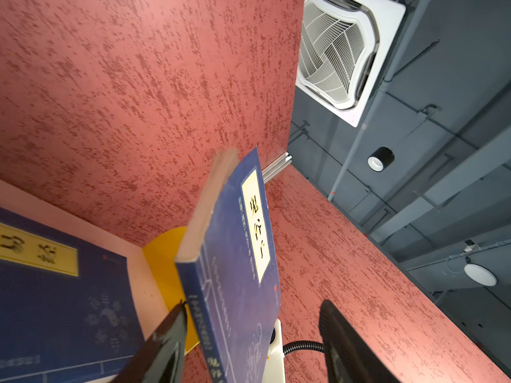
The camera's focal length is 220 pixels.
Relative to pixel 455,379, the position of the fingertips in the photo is higher.
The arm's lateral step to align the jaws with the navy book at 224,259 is 0.5 inches left.
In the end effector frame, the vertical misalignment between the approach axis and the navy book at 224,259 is 0.6 inches up.
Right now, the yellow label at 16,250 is 8.0 inches from the gripper tips.
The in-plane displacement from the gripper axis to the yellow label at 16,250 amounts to 7.4 inches left and 1.1 inches down.
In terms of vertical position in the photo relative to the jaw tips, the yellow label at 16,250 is further up.
